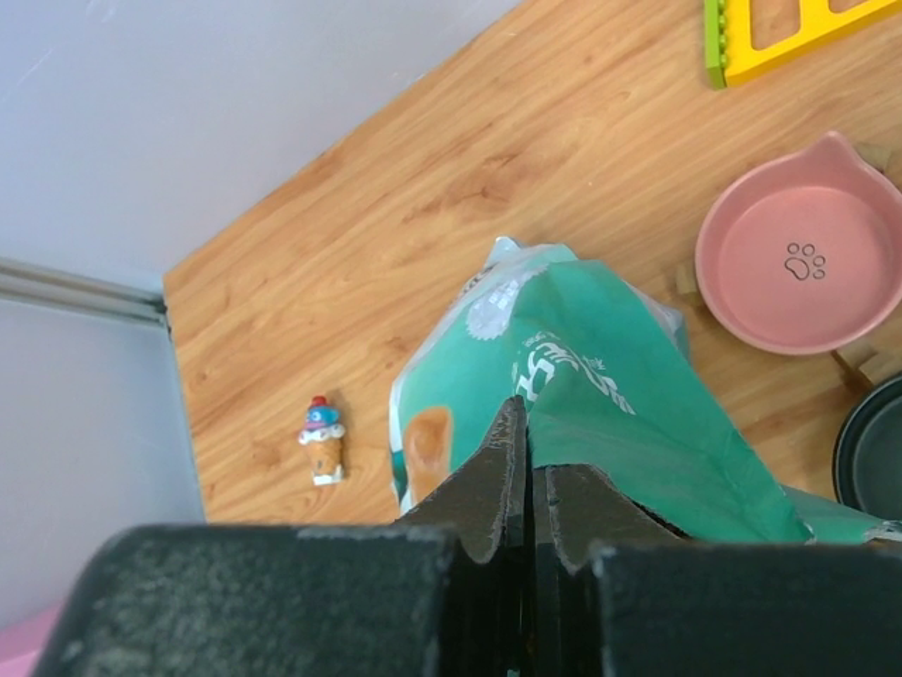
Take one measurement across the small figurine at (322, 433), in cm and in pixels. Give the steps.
Real size ≈ 7.8 cm
Edge pixels: (322, 397), (322, 484)
Size in the image = 484 - 397 = 87 px
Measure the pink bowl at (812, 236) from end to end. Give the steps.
Real size ≈ 12.5 cm
Edge pixels: (733, 332), (880, 174)
Size in the image = sqrt((880 - 733)^2 + (332 - 174)^2) = 216 px
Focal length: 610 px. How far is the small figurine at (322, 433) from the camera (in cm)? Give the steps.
Distance from the camera = focal length * real size / size in the image = 610 * 7.8 / 87 = 54.7 cm
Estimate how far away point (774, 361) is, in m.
0.418
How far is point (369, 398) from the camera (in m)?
0.564
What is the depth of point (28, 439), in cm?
57.7
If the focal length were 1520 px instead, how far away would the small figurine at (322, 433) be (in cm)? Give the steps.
Distance from the camera = focal length * real size / size in the image = 1520 * 7.8 / 87 = 136.3 cm
